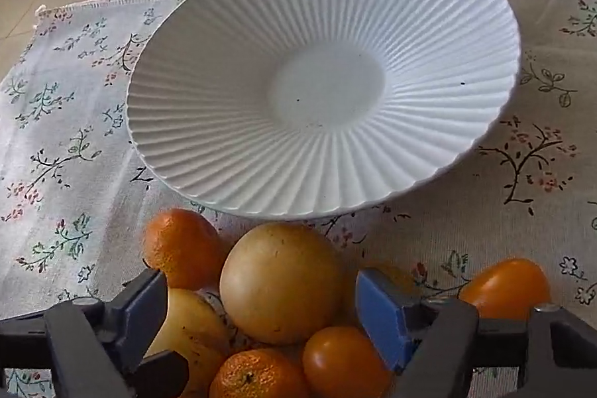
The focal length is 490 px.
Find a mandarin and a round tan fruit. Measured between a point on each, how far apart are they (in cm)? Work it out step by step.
Mandarin: pixel (258, 380), depth ≈ 16.5 cm
Round tan fruit: pixel (281, 284), depth ≈ 18.0 cm
Offset across the image ≈ 3.4 cm
Depth offset = 18.0 - 16.5 = 1.5 cm
Straight-line distance = √(offset across the image² + depth offset²) = √(3.4² + 1.5²) = 3.7 cm
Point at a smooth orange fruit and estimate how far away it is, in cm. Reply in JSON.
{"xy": [347, 367], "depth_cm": 16.1}
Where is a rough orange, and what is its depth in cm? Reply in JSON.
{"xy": [181, 247], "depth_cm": 20.7}
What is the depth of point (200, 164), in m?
0.230
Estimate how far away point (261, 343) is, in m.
0.198
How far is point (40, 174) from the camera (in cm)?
30.3
